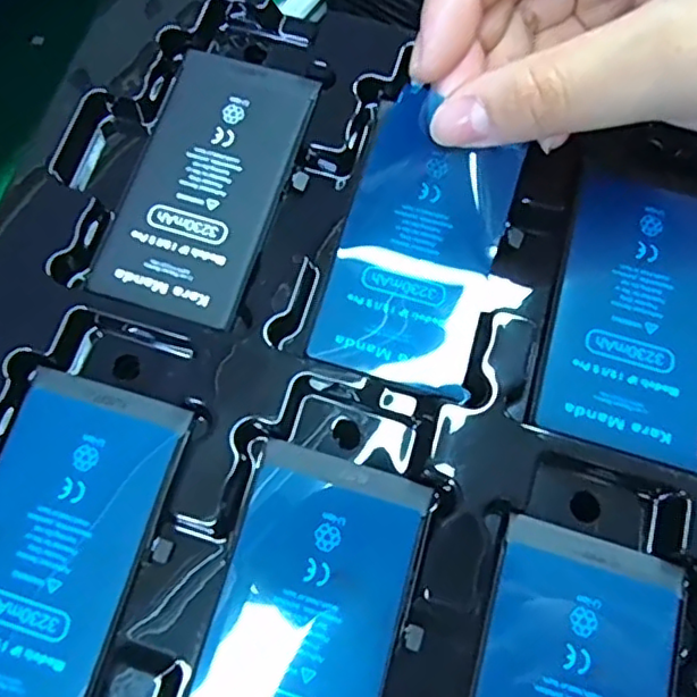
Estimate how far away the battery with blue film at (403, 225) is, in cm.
19.2
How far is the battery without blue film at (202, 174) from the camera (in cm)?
19.6
